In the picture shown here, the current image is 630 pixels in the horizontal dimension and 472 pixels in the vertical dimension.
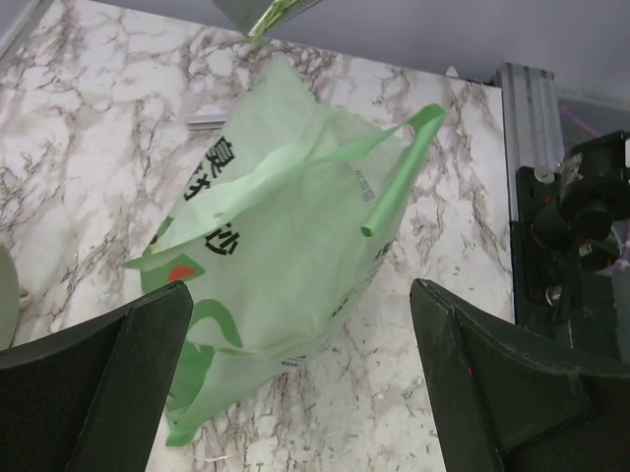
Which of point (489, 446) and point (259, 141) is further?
point (259, 141)

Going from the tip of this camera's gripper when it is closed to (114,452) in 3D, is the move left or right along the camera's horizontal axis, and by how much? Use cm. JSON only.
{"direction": "left", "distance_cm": 4.2}

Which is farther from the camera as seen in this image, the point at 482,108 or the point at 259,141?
the point at 482,108

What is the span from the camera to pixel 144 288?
0.314 metres

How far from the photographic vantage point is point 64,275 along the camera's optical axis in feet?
1.350

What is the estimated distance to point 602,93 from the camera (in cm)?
63.2

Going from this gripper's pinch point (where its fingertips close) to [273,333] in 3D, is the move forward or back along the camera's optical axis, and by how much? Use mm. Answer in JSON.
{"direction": "forward", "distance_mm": 75}

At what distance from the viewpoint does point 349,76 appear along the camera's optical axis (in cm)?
58.5

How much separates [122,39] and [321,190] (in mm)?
521

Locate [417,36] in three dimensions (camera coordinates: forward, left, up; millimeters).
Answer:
(607, -157, 324)

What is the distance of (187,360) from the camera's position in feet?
1.003

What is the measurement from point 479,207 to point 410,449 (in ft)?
1.014

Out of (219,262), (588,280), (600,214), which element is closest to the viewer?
(219,262)

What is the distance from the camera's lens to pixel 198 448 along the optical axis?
1.179ft

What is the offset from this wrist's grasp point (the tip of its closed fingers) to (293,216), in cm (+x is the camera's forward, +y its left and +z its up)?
(8.0, 0.8, 3.3)

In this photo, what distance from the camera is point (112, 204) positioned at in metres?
0.453

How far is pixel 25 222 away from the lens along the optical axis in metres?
0.431

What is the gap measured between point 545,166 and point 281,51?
0.428m

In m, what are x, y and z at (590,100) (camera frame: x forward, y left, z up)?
(0.622, -0.442, 0.229)

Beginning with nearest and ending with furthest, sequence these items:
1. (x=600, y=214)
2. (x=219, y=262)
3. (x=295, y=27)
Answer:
(x=219, y=262)
(x=600, y=214)
(x=295, y=27)

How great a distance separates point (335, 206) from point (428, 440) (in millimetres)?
294

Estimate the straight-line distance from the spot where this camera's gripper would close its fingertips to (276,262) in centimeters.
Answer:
8.5

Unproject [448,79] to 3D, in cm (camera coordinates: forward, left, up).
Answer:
(60.7, -20.5, 25.7)

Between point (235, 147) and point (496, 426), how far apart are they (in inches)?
8.73

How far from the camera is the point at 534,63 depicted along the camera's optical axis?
24.43 inches

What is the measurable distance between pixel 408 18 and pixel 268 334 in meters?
0.559

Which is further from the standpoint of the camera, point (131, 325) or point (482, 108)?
point (482, 108)
